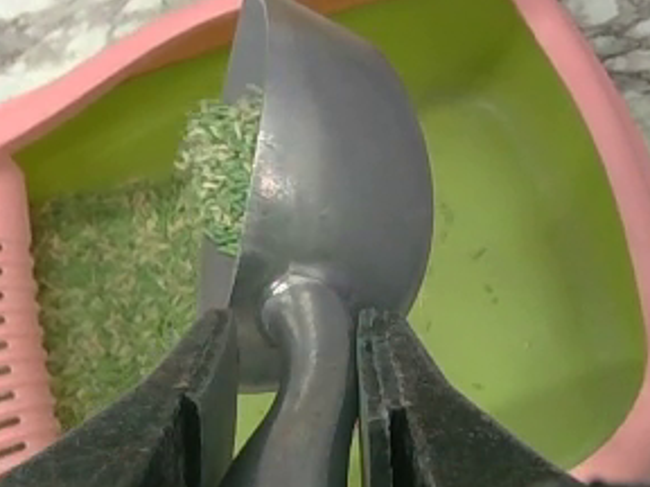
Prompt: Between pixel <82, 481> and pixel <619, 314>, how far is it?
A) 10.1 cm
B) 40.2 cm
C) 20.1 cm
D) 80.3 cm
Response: B) 40.2 cm

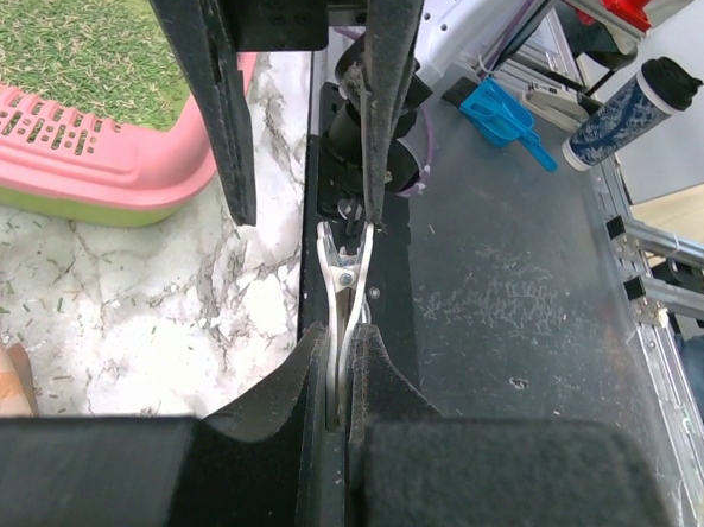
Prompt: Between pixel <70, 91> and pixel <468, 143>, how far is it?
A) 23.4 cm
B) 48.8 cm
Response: B) 48.8 cm

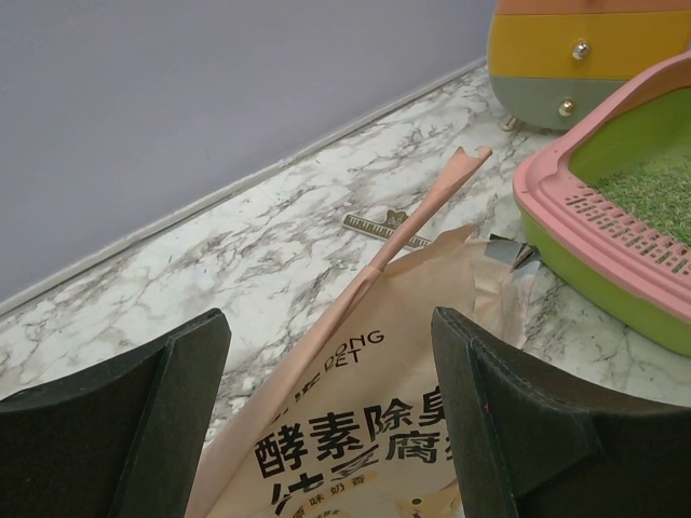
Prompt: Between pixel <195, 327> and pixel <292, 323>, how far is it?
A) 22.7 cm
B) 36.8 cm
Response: B) 36.8 cm

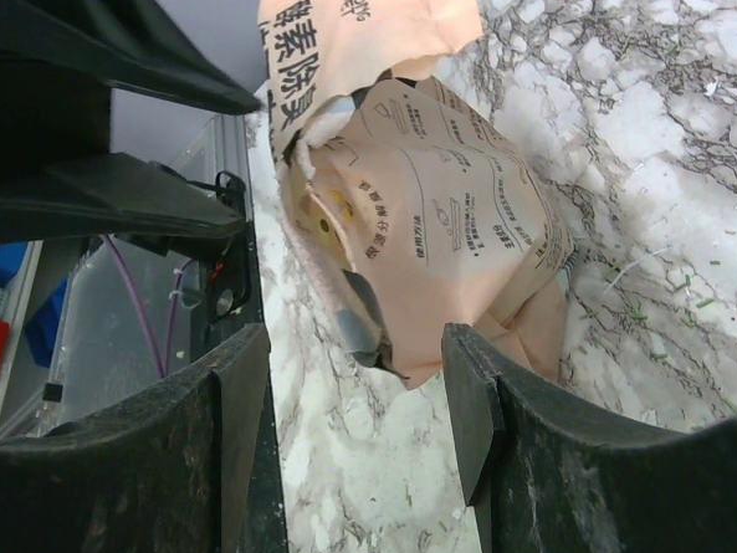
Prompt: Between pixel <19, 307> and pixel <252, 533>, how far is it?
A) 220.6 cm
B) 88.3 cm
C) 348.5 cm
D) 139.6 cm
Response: A) 220.6 cm

